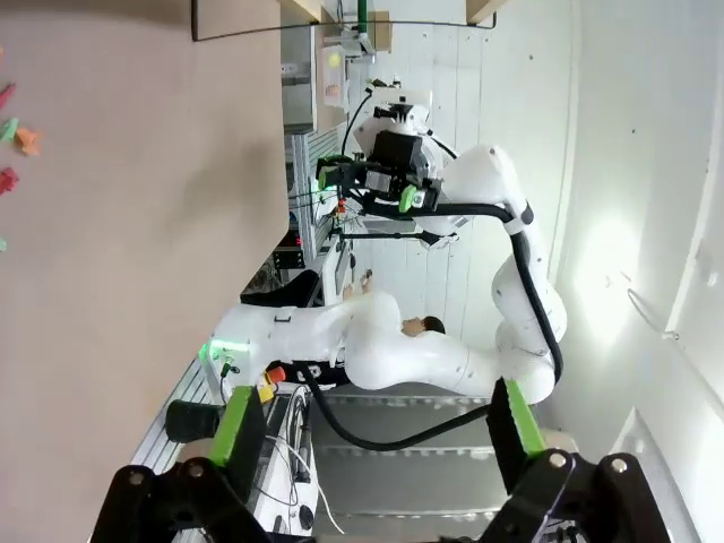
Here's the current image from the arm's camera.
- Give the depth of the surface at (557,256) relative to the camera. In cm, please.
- 253.0 cm.
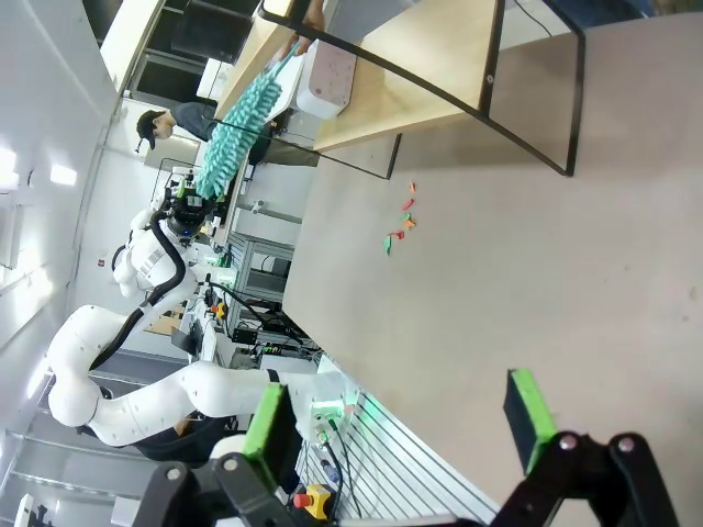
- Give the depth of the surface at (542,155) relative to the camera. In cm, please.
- 36.6 cm.
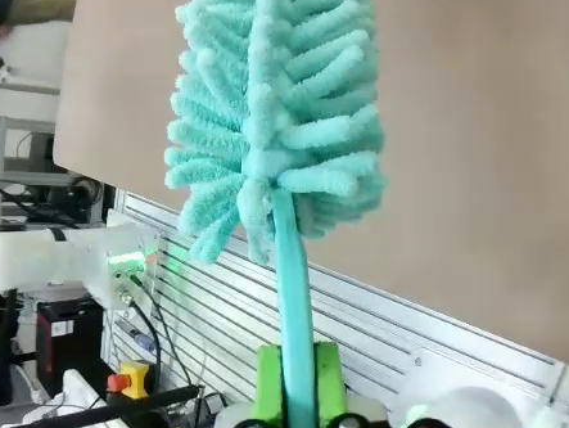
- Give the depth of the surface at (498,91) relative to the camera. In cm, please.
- 37.8 cm.
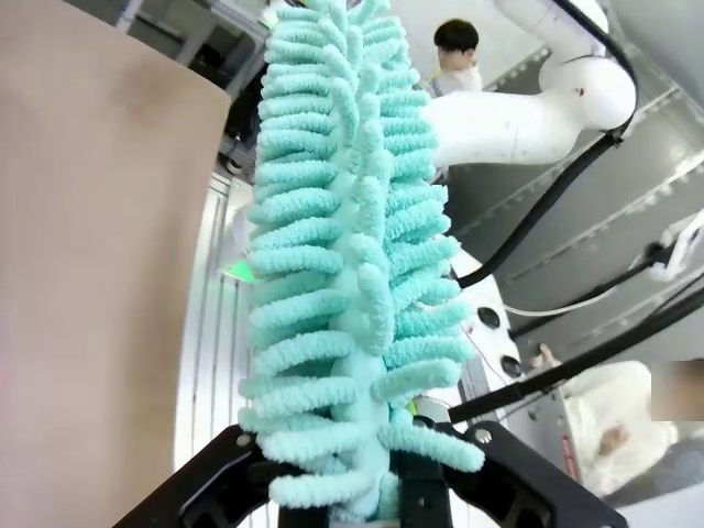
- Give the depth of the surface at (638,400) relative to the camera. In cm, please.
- 103.3 cm.
